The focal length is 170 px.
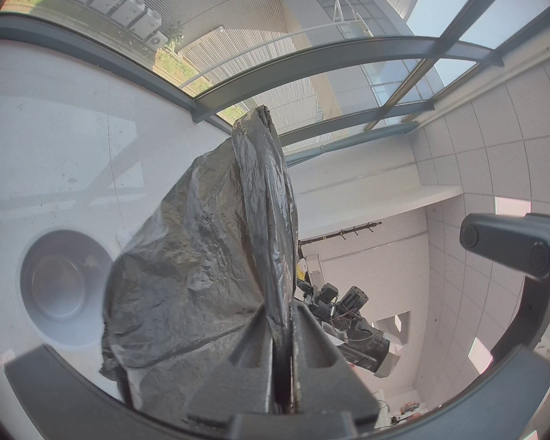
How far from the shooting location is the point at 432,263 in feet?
9.814

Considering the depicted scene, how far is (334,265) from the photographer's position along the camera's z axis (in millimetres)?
3512

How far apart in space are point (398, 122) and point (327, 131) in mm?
1602

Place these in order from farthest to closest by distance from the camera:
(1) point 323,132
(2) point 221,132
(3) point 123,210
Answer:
(1) point 323,132 → (2) point 221,132 → (3) point 123,210

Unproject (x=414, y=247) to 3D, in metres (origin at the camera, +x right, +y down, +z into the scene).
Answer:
(3.025, 0.623, 3.107)

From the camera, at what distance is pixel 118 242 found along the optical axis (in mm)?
468

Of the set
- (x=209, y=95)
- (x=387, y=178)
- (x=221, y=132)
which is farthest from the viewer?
(x=387, y=178)

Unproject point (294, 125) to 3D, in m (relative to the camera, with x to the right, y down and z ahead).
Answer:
(0.249, -1.220, 2.043)

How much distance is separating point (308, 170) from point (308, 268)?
202.0 cm

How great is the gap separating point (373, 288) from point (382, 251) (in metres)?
0.868

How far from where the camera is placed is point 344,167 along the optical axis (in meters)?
3.018

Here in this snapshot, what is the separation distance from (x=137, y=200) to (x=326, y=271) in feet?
11.820

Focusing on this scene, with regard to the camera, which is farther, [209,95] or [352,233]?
[352,233]

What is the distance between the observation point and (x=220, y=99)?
979 millimetres

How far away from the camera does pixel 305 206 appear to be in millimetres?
3273

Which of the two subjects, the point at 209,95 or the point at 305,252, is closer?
the point at 209,95

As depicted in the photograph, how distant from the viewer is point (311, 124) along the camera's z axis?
6.820 ft

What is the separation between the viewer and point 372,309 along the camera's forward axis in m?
3.392

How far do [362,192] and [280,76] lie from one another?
8.770ft

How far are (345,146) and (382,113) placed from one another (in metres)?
0.896

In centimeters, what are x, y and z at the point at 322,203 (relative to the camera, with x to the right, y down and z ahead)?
(90.5, -30.4, 318.3)

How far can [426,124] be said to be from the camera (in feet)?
6.582

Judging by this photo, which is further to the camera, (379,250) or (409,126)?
(379,250)
